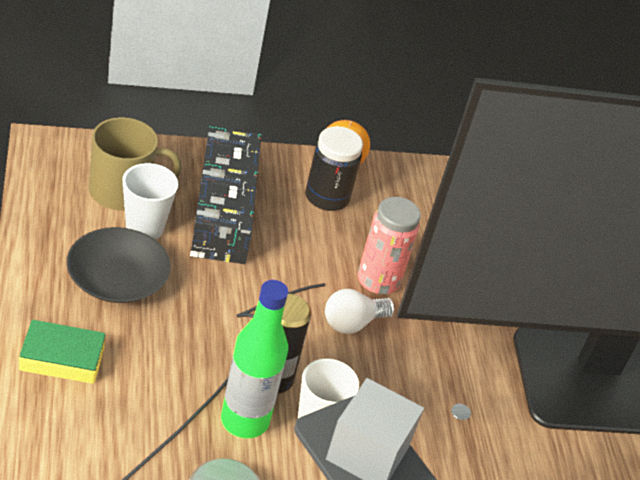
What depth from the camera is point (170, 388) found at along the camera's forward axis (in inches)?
60.81

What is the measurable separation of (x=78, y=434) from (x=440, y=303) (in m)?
0.460

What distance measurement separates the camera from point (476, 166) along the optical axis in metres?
1.389

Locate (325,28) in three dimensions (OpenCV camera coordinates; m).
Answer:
(0.016, -0.601, 3.583)

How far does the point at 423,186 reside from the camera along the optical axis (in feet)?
6.238

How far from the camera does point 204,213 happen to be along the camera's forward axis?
1679mm

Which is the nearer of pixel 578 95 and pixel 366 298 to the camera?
pixel 578 95

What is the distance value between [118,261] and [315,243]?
28.0 centimetres

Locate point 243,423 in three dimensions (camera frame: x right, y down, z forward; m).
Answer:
(-0.090, 0.217, 1.492)

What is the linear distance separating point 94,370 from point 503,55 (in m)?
2.385

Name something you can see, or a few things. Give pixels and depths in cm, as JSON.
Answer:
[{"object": "sponge", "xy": [62, 351], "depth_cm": 151.7}, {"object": "box", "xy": [227, 196], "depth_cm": 171.1}]

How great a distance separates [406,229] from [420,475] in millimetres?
545

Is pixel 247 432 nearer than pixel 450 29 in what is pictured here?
Yes

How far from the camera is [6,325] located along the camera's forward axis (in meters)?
1.568

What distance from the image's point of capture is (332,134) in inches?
69.76

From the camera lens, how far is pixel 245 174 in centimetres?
174.9

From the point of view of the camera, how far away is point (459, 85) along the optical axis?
137.97 inches

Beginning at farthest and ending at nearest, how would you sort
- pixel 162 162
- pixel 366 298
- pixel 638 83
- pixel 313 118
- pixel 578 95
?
pixel 638 83 → pixel 313 118 → pixel 162 162 → pixel 366 298 → pixel 578 95
